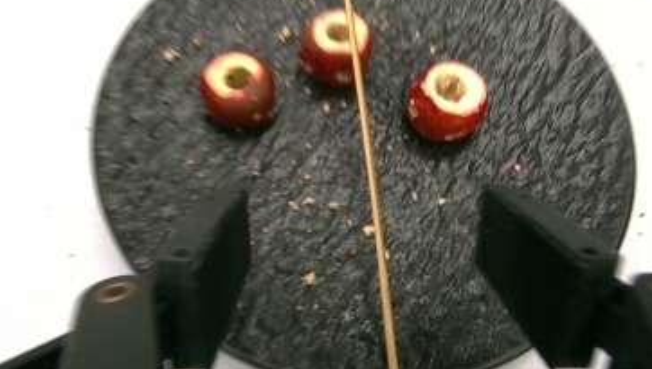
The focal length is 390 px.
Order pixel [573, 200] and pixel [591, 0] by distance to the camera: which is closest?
pixel [573, 200]

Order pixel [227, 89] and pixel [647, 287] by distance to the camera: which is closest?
pixel [647, 287]

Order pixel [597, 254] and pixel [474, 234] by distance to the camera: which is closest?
pixel [597, 254]

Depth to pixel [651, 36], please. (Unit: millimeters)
202 millimetres

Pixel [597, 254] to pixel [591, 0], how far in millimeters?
205 millimetres

